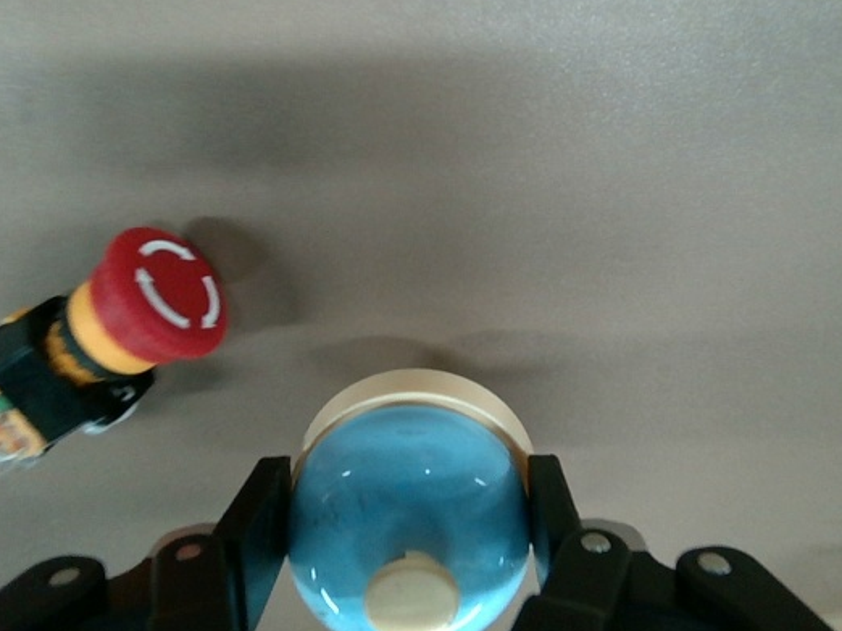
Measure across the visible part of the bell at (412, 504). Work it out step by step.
Real size ≈ 5.4 cm
Edge pixels: (291, 501), (528, 508)
Size in pixels = √((528 − 291)² + (508 − 501)²) = 237 px
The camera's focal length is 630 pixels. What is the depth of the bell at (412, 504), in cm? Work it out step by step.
Depth = focal length × real size ÷ size in pixels = 630 × 5.4 ÷ 237 = 14.4 cm
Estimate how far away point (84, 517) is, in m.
0.209
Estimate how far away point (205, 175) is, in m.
0.175
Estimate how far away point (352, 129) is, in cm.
17.1
